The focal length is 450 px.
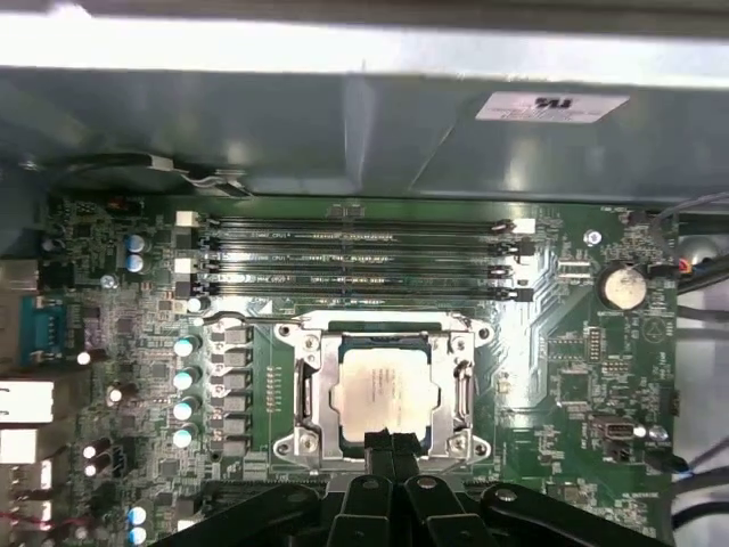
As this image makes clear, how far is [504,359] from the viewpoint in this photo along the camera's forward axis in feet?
0.718

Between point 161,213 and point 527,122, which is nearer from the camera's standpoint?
point 527,122

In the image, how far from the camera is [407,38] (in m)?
0.064

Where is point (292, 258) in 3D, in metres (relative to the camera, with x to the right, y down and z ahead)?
(-0.034, -0.010, 0.214)

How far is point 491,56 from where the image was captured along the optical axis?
0.215ft

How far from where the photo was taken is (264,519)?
0.321 ft

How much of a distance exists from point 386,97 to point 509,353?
15.5 centimetres

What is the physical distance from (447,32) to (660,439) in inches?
9.27

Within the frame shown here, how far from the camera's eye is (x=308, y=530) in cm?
10.1

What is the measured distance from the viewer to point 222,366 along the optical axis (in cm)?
21.4

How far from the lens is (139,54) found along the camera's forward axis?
0.210 ft

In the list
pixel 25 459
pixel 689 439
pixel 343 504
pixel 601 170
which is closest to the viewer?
pixel 343 504

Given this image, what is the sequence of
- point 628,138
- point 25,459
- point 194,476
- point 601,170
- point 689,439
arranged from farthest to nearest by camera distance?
point 689,439 → point 194,476 → point 25,459 → point 601,170 → point 628,138

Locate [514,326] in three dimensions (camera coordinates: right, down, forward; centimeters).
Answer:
(7.3, 2.3, 21.9)

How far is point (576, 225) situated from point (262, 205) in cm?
15.3

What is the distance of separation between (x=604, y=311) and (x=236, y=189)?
18.8 cm

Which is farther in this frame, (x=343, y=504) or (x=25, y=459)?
(x=25, y=459)

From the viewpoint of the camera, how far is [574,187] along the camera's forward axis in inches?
7.71

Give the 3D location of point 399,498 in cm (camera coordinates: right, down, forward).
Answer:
(0.9, 5.6, 11.5)

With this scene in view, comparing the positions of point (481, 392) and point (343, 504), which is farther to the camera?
point (481, 392)

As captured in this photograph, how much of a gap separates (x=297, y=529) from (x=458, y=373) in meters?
0.126

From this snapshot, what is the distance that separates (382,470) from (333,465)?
3.68 inches

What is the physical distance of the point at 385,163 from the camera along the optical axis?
16.0 cm
